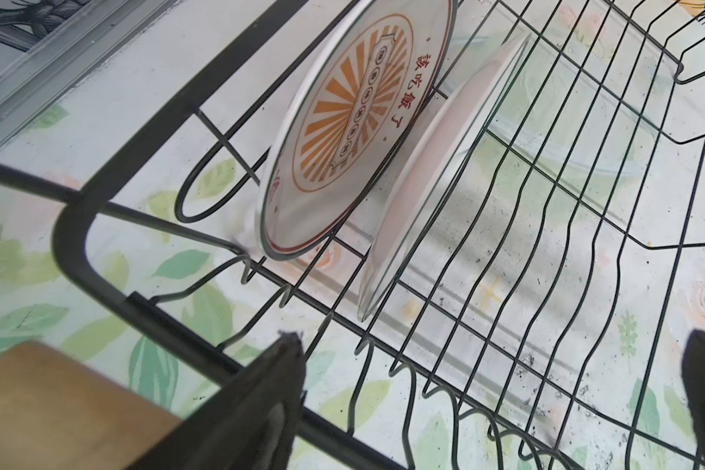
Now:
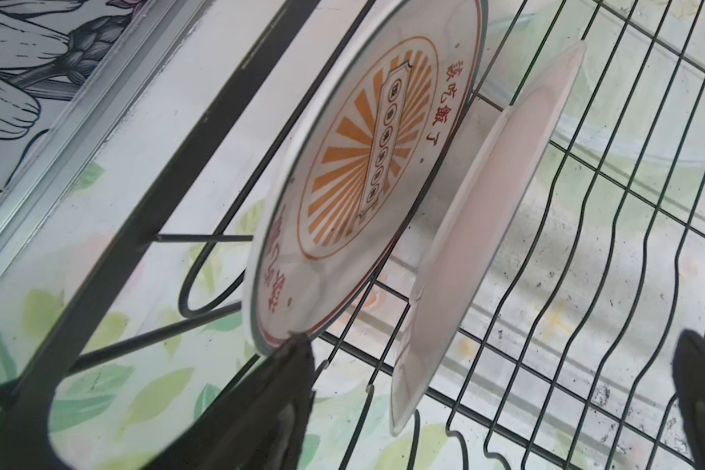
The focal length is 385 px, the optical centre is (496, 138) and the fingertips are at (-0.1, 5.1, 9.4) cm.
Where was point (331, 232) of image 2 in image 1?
[313, 167]
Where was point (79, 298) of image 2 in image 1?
[115, 158]
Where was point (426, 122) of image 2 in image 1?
[394, 103]
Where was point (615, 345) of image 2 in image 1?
[538, 313]
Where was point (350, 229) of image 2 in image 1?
[324, 176]
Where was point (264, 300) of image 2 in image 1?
[271, 201]
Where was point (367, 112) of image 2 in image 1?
[352, 76]
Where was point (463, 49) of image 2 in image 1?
[432, 44]
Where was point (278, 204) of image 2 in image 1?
[295, 115]
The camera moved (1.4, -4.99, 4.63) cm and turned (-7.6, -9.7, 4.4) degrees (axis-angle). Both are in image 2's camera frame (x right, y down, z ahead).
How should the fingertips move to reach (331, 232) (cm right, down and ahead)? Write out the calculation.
Same point in image 1: (313, 167)
Lens distortion: small
Corrected for the turn = (313, 167) rotated by (7.6, 9.7, -4.4) degrees = (389, 126)
Shift in y = 126 − 232 = -106 px
Pixels from centre = 126 − 138 = -12 px
Depth = (focal length × move down − pixels from centre × move ahead) / shift = (385 × (-4.99) − (-12) × 4.63) / (-106) = (-1921.15 − (-55.56)) / (-106) = -1865.59 / (-106) = 17.6 cm
Right of the camera ≈ -7.5 cm
Down from the camera ≈ 4.0 cm
Offset = (right, down, depth) − fingertips = (-7.5, 4.0, 17.6) − (-0.1, 5.1, 9.4) = (-7.4, -1.1, 8.2) cm
Is that point where the fingertips would close? no
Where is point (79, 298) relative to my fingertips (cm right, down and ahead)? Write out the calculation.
Same point in image 1: (115, 158)
Lens distortion: small
Corrected for the turn = (115, 158) rotated by (7.6, 9.7, -4.4) degrees = (227, 131)
Shift in y = 131 − 298 = -167 px
Pixels from centre = 131 − 138 = -7 px
Depth = (focal length × move down − pixels from centre × move ahead) / shift = (385 × (-4.99) − (-7) × 4.63) / (-167) = (-1921.15 − (-32.41)) / (-167) = -1888.74 / (-167) = 11.3 cm
Right of the camera ≈ -12.2 cm
Down from the camera ≈ 4.4 cm
Offset = (right, down, depth) − fingertips = (-12.2, 4.4, 11.3) − (-0.1, 5.1, 9.4) = (-12.1, -0.7, 1.9) cm
Is that point where the fingertips would close? no
